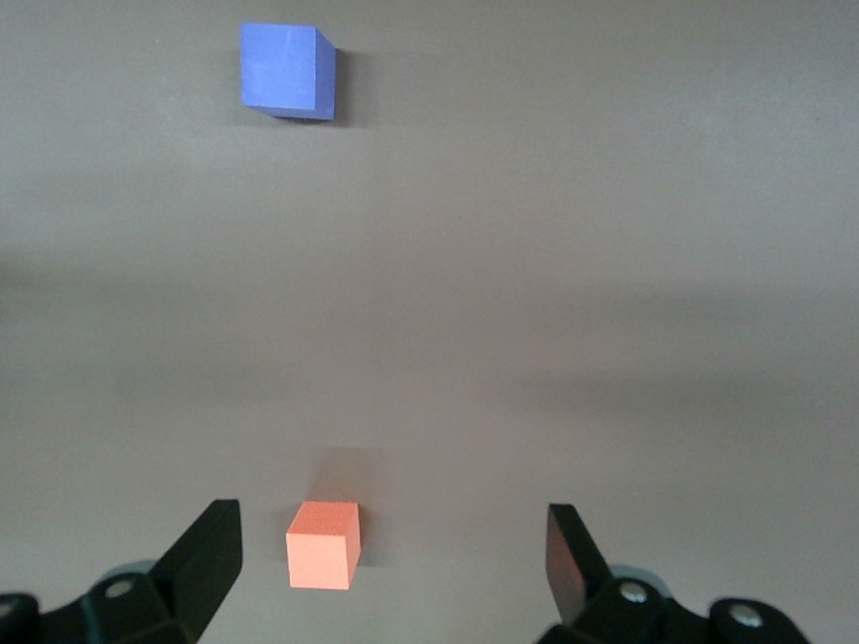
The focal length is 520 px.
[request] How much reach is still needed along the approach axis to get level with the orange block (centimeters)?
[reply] About 32.8 cm
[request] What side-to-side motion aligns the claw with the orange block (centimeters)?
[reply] Left: 9.4 cm
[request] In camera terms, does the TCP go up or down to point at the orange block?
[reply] Down
